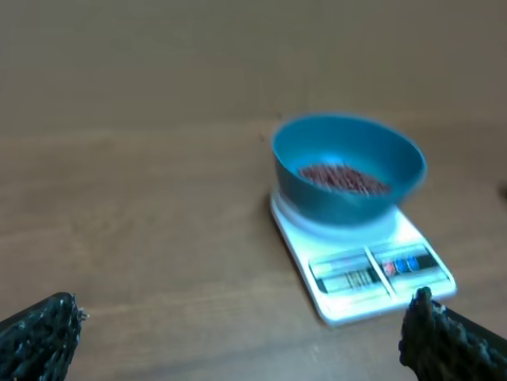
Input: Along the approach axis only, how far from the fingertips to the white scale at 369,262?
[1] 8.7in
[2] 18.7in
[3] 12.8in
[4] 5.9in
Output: 1
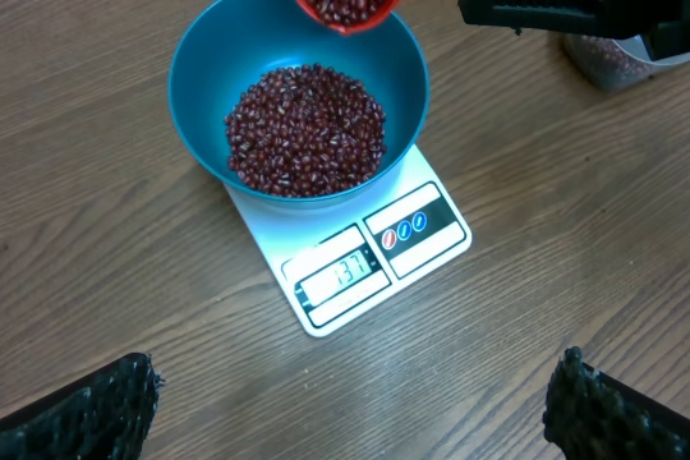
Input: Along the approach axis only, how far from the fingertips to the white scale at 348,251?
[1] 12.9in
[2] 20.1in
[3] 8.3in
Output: 3
